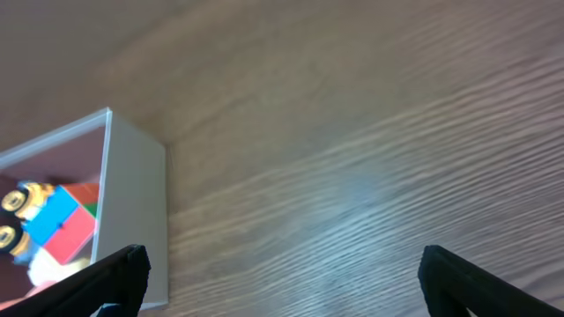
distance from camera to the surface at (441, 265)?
81 mm
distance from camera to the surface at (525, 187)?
230 mm
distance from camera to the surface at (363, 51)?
341 mm
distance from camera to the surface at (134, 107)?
435 mm
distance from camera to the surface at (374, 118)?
300 mm
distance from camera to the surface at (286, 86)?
356 mm
